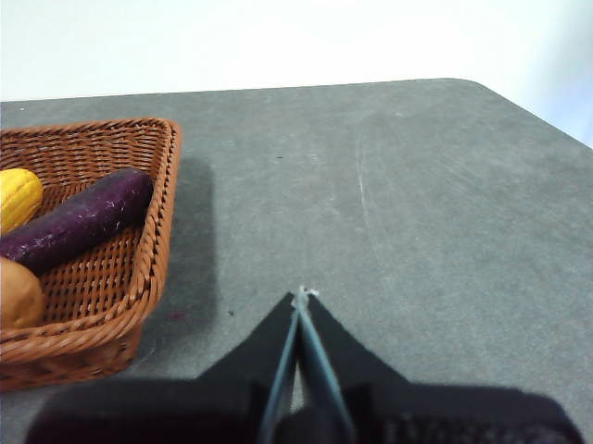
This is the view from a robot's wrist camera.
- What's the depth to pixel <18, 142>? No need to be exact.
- around 39 centimetres
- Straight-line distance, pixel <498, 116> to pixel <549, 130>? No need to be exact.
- around 7 centimetres
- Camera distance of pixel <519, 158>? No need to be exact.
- around 48 centimetres
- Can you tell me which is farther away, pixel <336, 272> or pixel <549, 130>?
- pixel <549, 130>
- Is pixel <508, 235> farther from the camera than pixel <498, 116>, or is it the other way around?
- pixel <498, 116>
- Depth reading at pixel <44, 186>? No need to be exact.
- around 40 centimetres
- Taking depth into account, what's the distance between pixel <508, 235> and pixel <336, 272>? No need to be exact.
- around 16 centimetres
